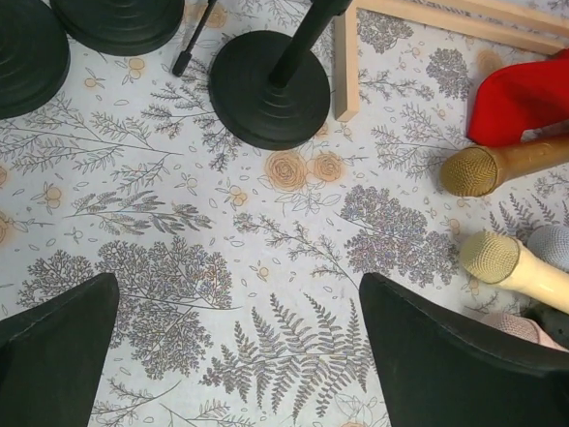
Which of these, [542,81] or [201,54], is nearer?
[201,54]

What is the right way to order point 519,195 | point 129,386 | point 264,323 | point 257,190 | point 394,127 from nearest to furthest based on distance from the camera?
point 129,386 < point 264,323 < point 257,190 < point 394,127 < point 519,195

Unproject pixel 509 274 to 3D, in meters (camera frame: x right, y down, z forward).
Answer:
(0.194, 0.053, 0.375)

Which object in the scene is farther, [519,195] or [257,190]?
[519,195]

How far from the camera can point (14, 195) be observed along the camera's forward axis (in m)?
0.289

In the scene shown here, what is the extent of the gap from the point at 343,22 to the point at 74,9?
240mm

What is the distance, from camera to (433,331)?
0.316ft

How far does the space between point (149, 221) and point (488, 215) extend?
0.333 meters

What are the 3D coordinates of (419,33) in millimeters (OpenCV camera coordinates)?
(144, -193, 465)

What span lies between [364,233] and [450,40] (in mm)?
254

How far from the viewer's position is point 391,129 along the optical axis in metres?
0.421

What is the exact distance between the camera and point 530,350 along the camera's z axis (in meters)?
0.082

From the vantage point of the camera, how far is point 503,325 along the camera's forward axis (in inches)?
14.82

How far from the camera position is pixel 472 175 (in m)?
0.390

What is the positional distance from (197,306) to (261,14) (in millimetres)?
279

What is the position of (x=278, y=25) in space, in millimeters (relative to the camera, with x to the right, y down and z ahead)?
(-7, -180, 404)

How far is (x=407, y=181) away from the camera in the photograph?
41.3 cm

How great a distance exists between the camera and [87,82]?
327 mm

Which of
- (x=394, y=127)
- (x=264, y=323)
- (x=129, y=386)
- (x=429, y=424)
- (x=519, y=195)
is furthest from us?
(x=519, y=195)

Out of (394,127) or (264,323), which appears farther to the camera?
(394,127)

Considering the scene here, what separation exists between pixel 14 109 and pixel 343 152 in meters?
0.276

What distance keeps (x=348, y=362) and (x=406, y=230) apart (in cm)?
13.4

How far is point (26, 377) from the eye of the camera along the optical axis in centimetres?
8.0
